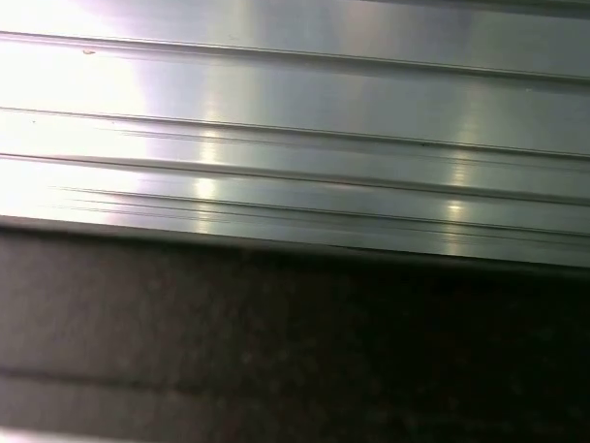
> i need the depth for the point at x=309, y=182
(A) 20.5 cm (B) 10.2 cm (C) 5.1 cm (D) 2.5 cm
(A)
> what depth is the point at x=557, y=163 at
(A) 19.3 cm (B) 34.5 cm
(A)
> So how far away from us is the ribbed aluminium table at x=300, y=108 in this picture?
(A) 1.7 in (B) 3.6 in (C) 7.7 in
(C)
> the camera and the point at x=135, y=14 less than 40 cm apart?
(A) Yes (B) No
(A)
